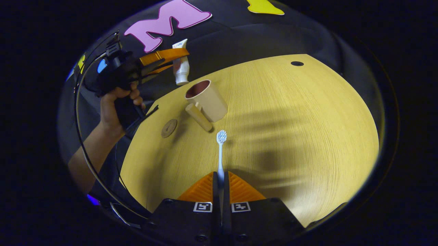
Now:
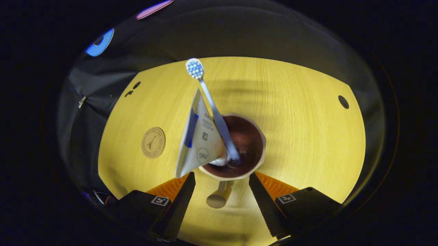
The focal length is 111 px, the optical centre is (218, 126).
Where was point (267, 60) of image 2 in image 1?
[234, 67]
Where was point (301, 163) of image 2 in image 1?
[263, 102]
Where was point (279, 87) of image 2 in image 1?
[240, 76]
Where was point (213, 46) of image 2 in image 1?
[199, 69]
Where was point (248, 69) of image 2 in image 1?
[223, 75]
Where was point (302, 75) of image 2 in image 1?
[257, 64]
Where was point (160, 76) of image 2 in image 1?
[172, 96]
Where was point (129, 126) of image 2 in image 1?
[152, 128]
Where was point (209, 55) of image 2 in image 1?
[200, 76]
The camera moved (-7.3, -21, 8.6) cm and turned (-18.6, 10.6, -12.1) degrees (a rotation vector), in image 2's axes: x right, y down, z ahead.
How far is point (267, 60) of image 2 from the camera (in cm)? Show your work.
In image 1: (234, 67)
Lens distortion: too large to triangulate
Estimated depth ~ 26.9 cm
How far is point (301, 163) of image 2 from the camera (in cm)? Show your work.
In image 1: (263, 102)
Lens distortion: too large to triangulate
Estimated depth ~ 15.6 cm
